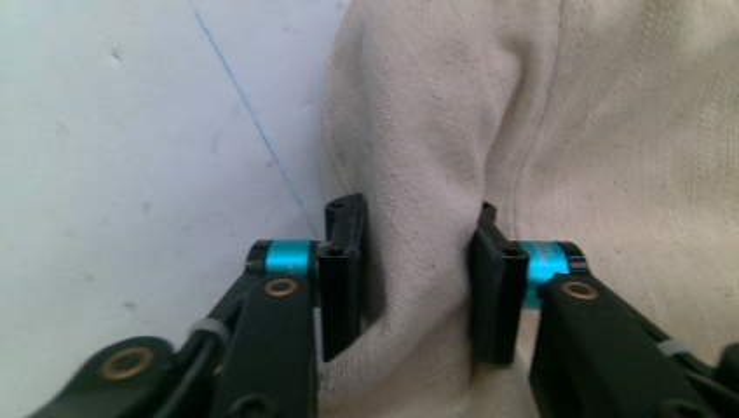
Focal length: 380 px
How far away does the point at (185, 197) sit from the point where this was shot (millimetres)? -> 124 millimetres
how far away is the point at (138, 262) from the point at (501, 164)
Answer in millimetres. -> 115 millimetres
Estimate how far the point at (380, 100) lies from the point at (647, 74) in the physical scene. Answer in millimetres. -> 84 millimetres
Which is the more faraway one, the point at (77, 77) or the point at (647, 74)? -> The point at (77, 77)
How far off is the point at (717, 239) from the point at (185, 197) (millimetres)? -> 171 millimetres
